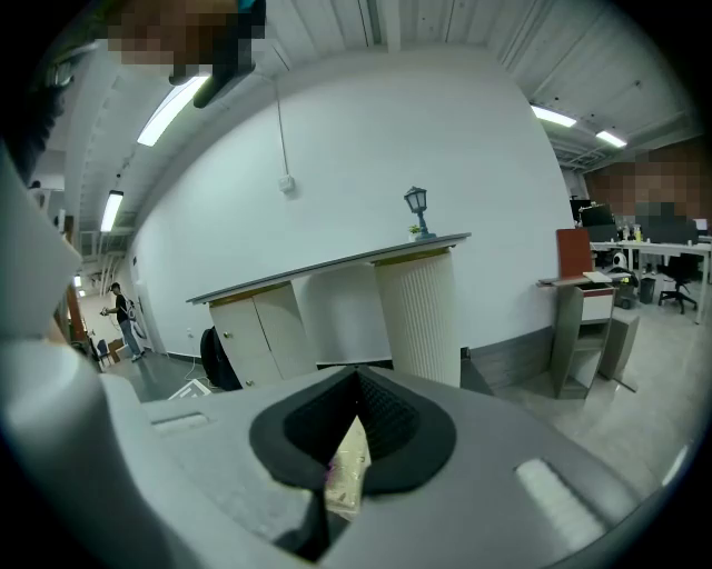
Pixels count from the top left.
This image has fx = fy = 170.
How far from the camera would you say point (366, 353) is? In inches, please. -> around 40.7 inches
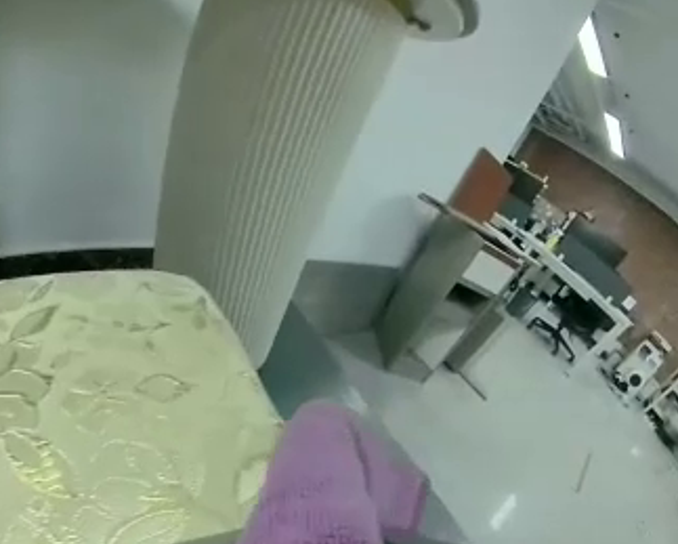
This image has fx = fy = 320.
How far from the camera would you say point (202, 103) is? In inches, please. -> around 15.2 inches
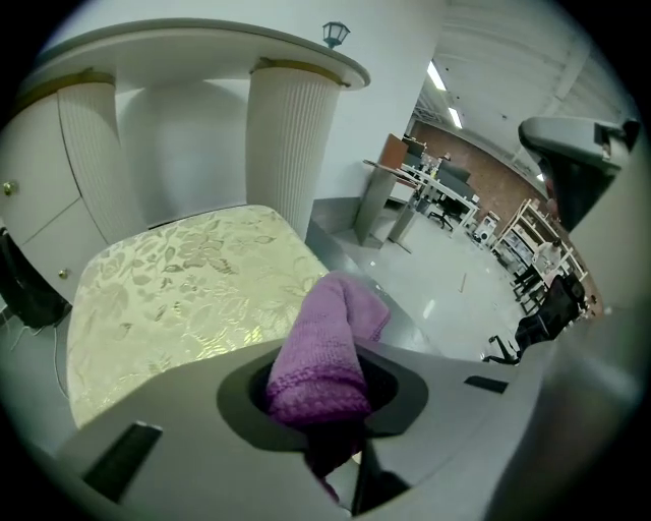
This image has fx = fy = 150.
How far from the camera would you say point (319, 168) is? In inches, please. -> around 19.9 inches
